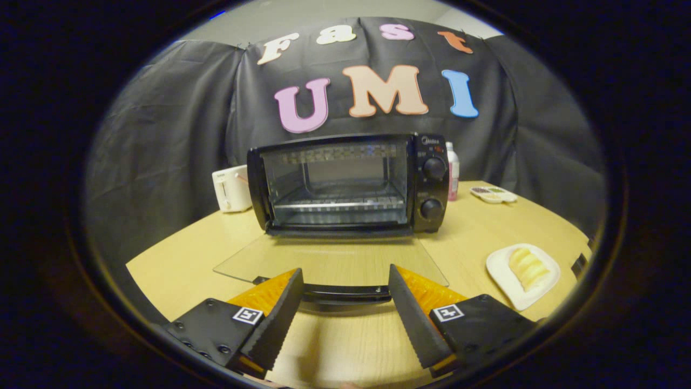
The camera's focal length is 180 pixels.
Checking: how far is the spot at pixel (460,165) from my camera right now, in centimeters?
around 69.9cm

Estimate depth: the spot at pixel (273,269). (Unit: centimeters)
around 24.6cm

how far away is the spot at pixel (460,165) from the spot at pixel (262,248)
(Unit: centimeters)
around 84.9cm

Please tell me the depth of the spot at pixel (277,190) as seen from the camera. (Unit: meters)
around 0.341m

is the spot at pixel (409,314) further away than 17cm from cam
no

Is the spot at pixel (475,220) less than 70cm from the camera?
yes

